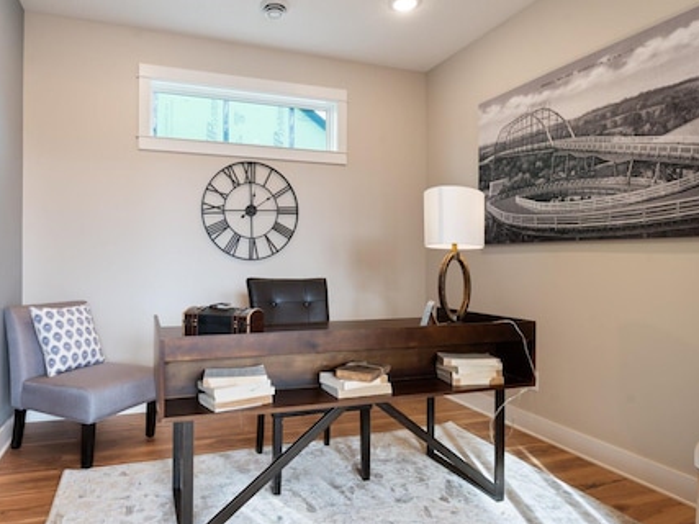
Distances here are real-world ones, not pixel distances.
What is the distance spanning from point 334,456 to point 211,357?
48.7 inches

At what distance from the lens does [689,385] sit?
7.51 feet

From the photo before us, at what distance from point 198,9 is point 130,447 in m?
2.81

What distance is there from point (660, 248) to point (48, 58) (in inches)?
150

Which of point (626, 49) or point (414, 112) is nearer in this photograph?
point (626, 49)

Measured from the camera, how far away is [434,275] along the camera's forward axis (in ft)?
13.2

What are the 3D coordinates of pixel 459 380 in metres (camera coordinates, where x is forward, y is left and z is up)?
(1.97, -0.45, -0.50)

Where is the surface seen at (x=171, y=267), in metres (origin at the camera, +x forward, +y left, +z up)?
(3.13, 1.34, -0.04)

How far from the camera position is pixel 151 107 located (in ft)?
9.95

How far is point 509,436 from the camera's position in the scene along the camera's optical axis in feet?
9.92

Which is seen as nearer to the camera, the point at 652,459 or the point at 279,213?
the point at 652,459

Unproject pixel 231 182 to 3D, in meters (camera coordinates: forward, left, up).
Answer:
(3.30, 0.92, 0.61)

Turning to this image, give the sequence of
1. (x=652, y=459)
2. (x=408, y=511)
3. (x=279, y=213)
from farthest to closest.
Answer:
(x=279, y=213) → (x=652, y=459) → (x=408, y=511)

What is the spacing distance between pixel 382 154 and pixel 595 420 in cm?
244

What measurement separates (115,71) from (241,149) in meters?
1.04

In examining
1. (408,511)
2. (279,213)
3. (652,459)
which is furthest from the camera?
(279,213)

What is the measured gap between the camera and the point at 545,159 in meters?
2.91

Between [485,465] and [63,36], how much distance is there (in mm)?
3770

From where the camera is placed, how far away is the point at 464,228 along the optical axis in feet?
6.81

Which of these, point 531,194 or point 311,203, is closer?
point 531,194

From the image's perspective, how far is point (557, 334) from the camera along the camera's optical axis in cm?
293

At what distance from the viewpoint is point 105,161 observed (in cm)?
291

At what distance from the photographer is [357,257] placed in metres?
3.84
